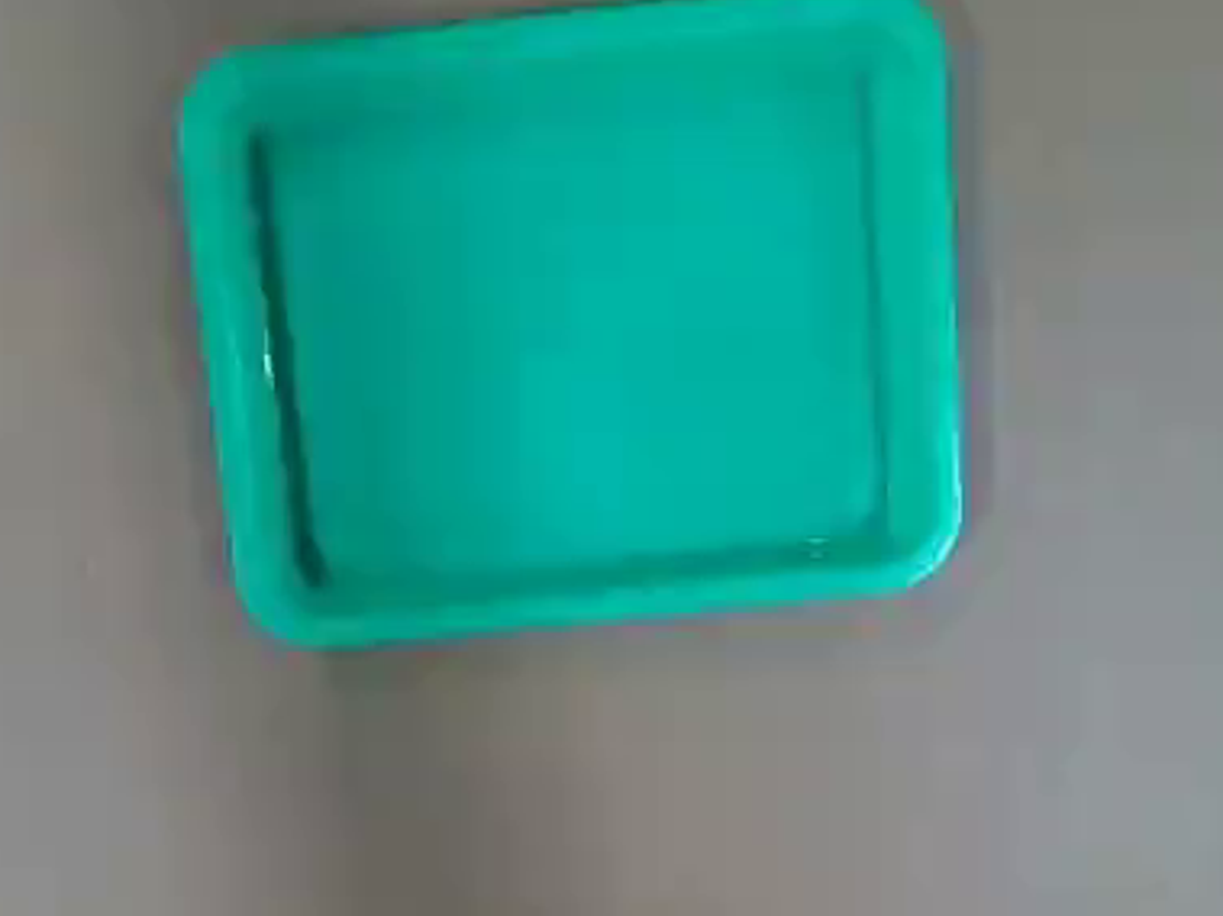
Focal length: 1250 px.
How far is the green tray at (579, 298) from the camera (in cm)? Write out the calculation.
True size ≈ 33.3 cm
Edge pixels: (209, 352), (954, 278)
Apparent size = sqrt((954 - 209)^2 + (352 - 278)^2) = 749 px
Depth = focal length * true size / apparent size = 1250 * 33.3 / 749 = 55.6 cm
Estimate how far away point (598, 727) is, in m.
0.611
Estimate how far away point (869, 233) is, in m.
0.566
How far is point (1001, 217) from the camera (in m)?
0.563
